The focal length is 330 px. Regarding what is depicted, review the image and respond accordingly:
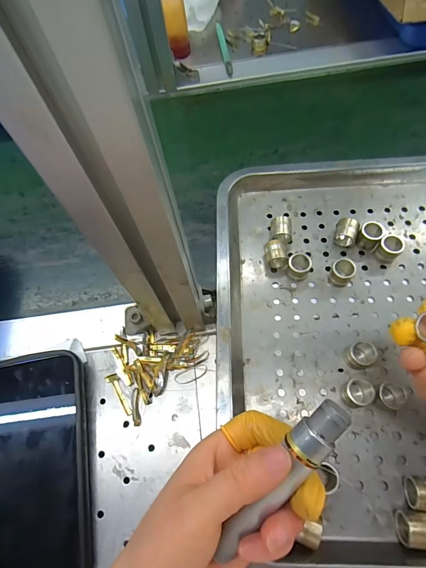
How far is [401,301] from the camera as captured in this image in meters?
0.292

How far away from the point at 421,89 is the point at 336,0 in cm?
23.7

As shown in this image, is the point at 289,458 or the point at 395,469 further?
the point at 395,469

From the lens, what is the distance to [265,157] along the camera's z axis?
388mm

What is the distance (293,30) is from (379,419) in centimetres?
52.7

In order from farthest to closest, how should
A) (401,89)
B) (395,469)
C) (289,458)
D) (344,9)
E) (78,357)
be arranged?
(344,9)
(401,89)
(78,357)
(395,469)
(289,458)

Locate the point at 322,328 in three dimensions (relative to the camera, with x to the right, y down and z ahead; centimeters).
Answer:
(9.5, 3.9, 28.7)

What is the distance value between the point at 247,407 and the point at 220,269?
121mm

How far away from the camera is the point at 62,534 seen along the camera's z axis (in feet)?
0.758

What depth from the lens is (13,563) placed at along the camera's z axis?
8.92 inches

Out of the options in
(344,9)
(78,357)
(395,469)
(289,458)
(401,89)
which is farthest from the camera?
(344,9)

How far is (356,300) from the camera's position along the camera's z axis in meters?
0.296

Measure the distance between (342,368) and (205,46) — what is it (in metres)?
0.484

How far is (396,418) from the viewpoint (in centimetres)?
25.4

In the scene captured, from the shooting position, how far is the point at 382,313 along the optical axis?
289 millimetres

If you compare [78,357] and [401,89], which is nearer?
[78,357]

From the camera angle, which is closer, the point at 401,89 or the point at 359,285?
the point at 359,285

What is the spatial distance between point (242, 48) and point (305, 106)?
15.0cm

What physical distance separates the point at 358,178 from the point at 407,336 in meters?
0.203

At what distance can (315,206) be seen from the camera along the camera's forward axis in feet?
1.117

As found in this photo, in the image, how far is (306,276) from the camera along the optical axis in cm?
30.8

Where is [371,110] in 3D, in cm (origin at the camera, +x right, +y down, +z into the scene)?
(19.3, -21.1, 40.1)

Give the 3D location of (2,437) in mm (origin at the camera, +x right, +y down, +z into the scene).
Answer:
(-162, 119, 255)
